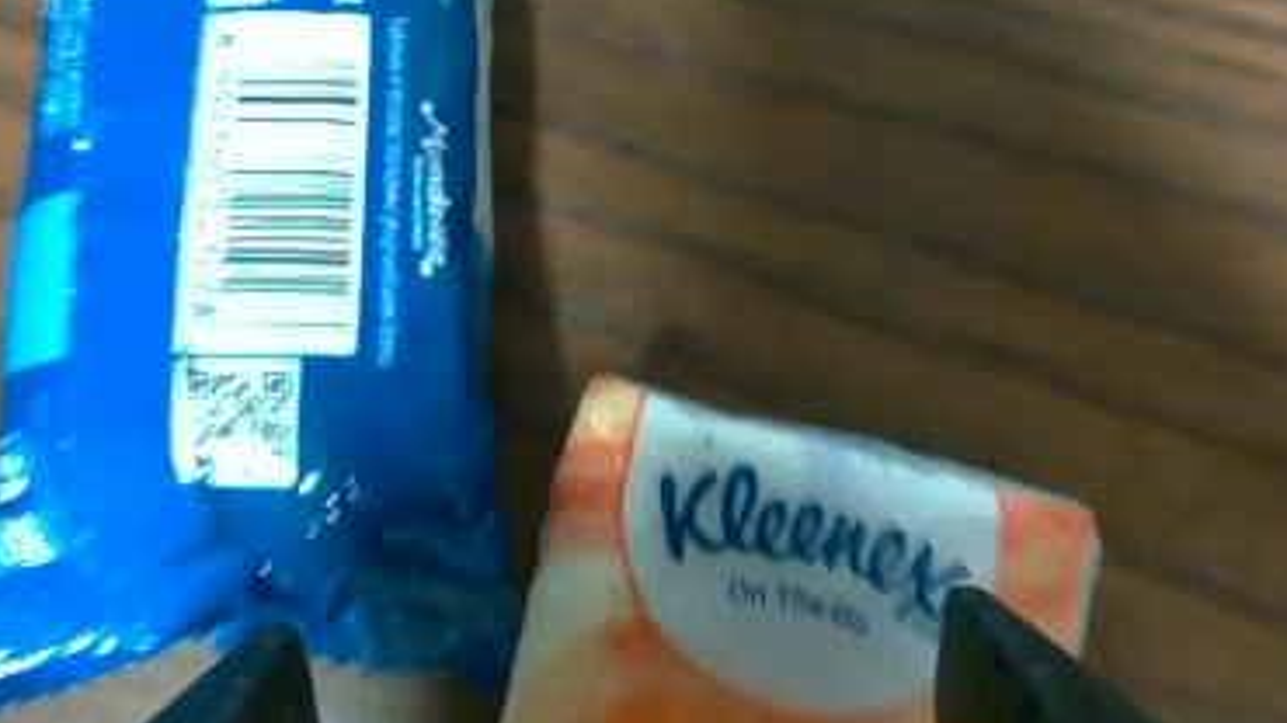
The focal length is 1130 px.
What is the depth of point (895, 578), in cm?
10.8
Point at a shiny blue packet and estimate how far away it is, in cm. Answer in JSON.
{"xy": [245, 457], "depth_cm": 10.4}
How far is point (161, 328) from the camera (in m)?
0.106
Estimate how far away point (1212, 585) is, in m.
0.133
